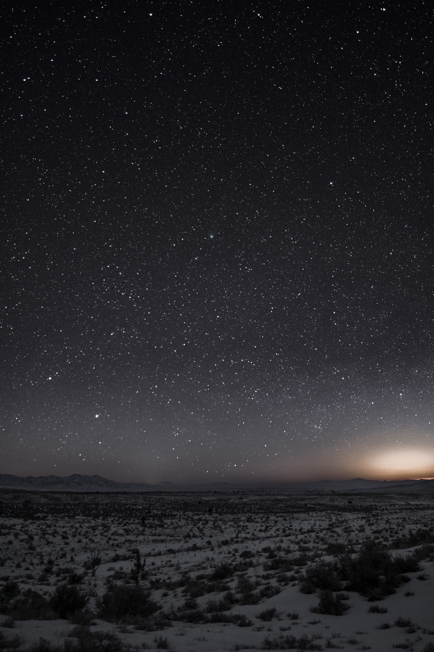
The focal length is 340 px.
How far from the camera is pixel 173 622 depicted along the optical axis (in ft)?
26.0

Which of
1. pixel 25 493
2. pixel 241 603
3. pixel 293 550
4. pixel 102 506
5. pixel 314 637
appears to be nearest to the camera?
pixel 314 637

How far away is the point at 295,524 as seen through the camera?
28594 mm

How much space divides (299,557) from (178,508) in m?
35.8

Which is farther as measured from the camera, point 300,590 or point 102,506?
point 102,506

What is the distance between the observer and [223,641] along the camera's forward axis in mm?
6453

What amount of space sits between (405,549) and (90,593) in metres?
12.2

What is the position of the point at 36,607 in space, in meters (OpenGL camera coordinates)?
(-4.26, -6.62, -7.97)

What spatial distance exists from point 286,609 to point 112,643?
500 centimetres

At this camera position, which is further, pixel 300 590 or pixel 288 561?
pixel 288 561

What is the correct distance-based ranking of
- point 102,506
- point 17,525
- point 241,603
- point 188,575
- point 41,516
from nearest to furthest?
1. point 241,603
2. point 188,575
3. point 17,525
4. point 41,516
5. point 102,506

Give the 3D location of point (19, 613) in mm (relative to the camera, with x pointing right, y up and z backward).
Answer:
(-4135, -5997, -7070)

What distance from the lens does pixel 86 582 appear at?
40.5ft

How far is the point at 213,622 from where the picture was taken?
26.2 ft

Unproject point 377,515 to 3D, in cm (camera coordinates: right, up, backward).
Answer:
(1674, -1973, -3522)

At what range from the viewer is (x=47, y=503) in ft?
164

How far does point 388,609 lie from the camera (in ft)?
25.4

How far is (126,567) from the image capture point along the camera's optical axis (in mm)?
14930

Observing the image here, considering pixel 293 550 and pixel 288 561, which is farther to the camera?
pixel 293 550

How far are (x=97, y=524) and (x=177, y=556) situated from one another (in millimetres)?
14161

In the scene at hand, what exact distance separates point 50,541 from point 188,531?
9659mm

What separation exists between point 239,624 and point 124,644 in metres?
3.23

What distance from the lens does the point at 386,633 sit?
6527 mm
